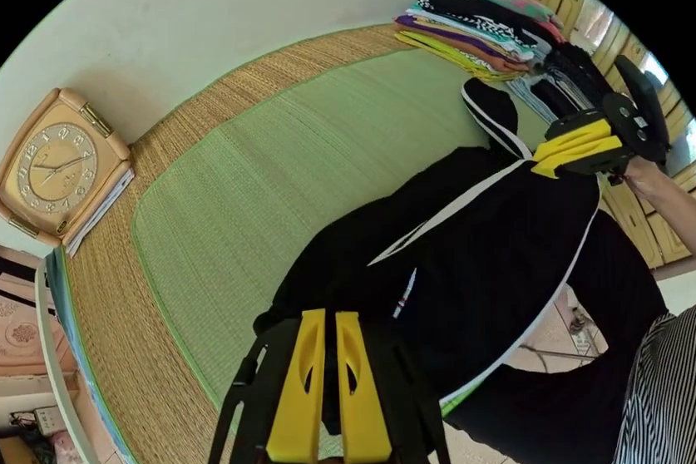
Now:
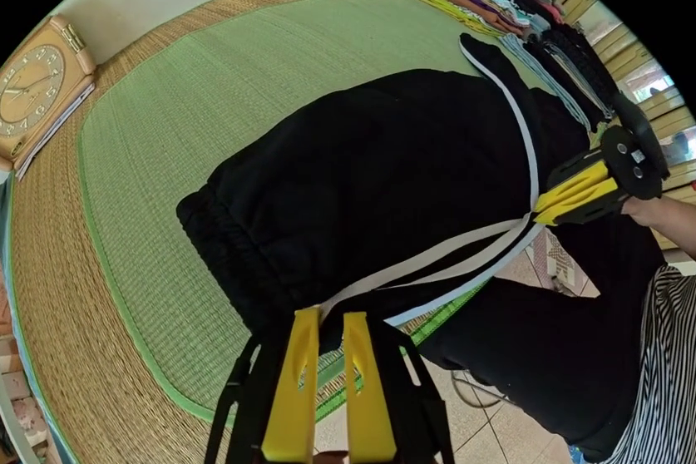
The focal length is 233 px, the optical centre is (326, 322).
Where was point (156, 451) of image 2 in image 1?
out of view
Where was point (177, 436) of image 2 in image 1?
out of view
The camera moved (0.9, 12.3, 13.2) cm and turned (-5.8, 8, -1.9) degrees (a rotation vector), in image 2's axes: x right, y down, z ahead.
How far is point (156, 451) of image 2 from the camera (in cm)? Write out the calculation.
Match in image 1: out of view, so can't triangulate
Depth: about 23.8 cm
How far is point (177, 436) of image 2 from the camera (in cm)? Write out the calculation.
Match in image 1: out of view, so can't triangulate
Depth: about 23.9 cm
